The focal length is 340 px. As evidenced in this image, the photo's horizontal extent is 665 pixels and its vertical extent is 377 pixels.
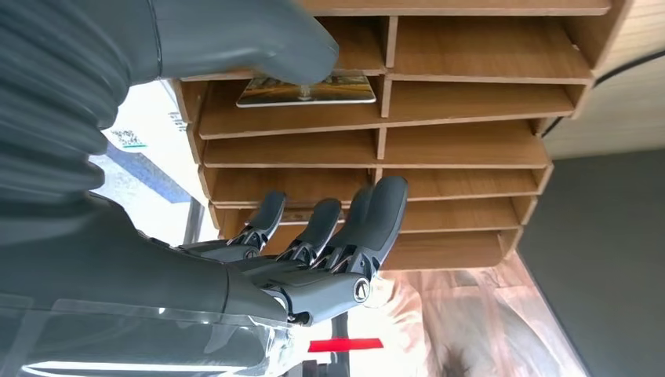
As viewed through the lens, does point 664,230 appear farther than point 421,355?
No

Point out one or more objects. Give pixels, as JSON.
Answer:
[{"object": "yellow-patterned room key card", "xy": [314, 89]}]

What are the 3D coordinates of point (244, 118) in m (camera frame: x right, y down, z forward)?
(-0.047, -0.040, 0.182)

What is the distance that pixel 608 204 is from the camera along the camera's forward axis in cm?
28.4

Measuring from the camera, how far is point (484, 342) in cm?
68.0

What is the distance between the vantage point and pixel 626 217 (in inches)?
10.50

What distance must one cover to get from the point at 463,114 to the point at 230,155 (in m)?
0.128

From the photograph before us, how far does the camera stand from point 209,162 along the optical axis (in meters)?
0.188

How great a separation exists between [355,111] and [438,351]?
673 mm

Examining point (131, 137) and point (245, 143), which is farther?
point (131, 137)

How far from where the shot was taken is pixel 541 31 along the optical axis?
7.01 inches

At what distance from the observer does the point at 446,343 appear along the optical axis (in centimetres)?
70.0

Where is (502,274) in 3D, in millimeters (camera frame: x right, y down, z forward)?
(376, 180, 740)

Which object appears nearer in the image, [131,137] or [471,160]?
[471,160]

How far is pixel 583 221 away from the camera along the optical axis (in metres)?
0.270

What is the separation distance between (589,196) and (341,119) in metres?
0.256

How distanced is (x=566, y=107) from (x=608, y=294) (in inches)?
4.94

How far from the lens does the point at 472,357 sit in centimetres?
67.5
